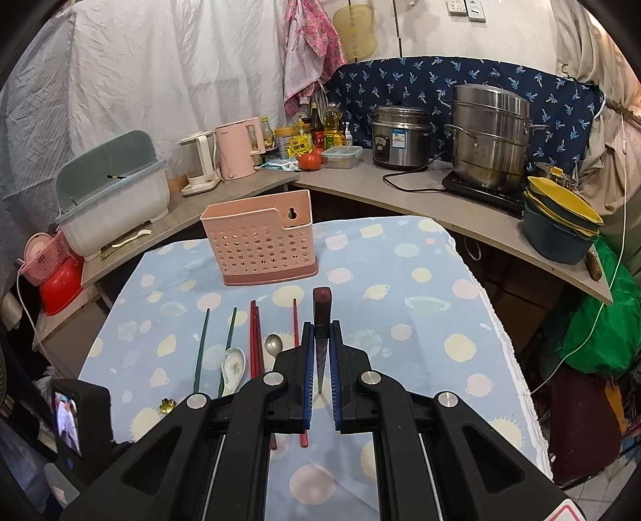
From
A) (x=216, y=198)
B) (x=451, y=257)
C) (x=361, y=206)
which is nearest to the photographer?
(x=451, y=257)

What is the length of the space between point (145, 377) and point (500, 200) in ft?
3.089

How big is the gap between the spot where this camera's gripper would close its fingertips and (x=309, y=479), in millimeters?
194

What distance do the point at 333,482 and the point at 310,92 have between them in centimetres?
149.5

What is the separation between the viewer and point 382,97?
1.010m

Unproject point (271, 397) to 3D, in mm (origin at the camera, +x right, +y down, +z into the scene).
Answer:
(-16, 39, 68)

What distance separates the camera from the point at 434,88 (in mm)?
800

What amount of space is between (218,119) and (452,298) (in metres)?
1.125

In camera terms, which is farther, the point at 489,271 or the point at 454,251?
the point at 489,271

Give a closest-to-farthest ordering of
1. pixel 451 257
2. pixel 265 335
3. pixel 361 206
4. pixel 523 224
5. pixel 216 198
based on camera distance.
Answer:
pixel 265 335, pixel 451 257, pixel 523 224, pixel 216 198, pixel 361 206

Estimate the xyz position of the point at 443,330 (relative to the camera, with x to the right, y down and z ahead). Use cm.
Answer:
(17.4, 8.7, 32.0)

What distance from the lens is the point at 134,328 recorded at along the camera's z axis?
377 mm

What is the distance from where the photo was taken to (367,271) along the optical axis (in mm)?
446

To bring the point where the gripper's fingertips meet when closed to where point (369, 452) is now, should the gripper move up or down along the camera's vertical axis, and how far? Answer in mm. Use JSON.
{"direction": "down", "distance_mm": 159}

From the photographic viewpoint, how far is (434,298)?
371 mm

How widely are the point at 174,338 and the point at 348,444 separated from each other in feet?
1.062

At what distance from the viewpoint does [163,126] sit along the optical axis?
710mm

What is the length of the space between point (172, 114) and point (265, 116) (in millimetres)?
485

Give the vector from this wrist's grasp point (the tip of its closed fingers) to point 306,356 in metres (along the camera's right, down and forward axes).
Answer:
(-0.007, -0.004, -0.040)

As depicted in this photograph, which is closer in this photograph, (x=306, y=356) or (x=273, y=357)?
(x=306, y=356)

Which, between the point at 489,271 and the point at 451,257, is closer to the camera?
the point at 451,257

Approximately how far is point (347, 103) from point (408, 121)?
1.957ft

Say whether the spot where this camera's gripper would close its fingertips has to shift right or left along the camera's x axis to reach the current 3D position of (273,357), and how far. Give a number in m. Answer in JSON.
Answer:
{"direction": "left", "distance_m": 0.070}

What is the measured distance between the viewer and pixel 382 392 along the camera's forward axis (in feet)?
0.218

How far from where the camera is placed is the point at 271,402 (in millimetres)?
67

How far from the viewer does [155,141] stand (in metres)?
0.719

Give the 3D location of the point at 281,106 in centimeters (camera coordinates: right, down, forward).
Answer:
(-21.2, -84.0, 107.0)
